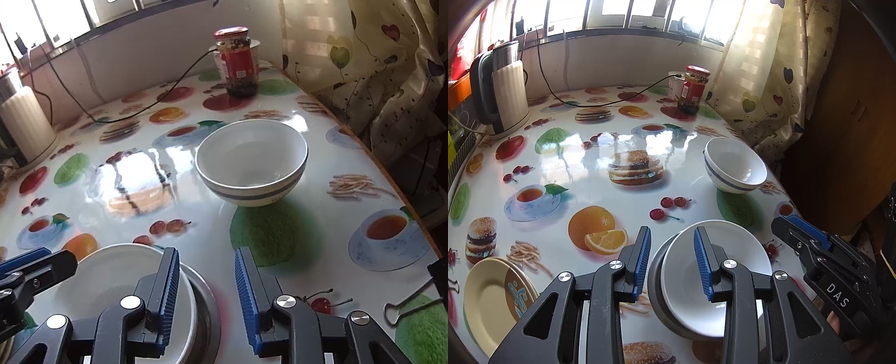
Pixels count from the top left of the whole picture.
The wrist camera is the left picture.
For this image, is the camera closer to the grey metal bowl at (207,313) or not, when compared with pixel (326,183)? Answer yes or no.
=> yes
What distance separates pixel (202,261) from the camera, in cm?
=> approximately 23 cm
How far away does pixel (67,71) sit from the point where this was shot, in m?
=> approximately 0.56 m
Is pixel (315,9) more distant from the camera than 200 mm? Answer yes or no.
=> yes
